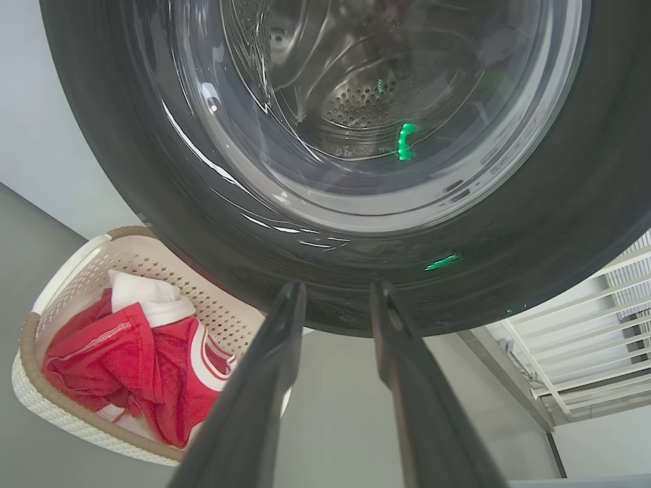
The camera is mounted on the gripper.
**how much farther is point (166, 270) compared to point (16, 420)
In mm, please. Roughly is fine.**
That's about 129 millimeters.

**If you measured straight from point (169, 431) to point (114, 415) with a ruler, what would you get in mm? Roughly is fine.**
Around 71 millimeters.

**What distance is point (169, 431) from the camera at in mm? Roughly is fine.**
Maybe 420 millimeters.

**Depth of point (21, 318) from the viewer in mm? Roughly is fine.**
That's 373 millimeters.

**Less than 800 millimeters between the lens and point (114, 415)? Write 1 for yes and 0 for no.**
1

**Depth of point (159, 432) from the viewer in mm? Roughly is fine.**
Maybe 417 millimeters.

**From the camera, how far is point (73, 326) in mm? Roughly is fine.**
That's 399 millimeters.

